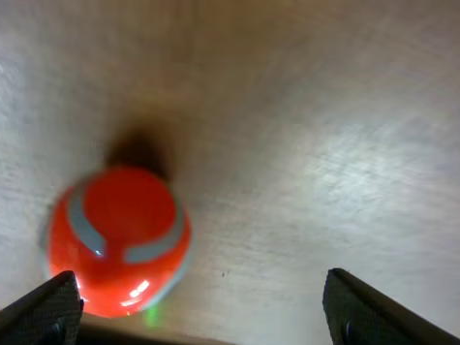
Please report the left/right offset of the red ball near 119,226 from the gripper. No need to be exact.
3 cm left
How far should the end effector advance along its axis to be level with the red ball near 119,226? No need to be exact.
2 cm
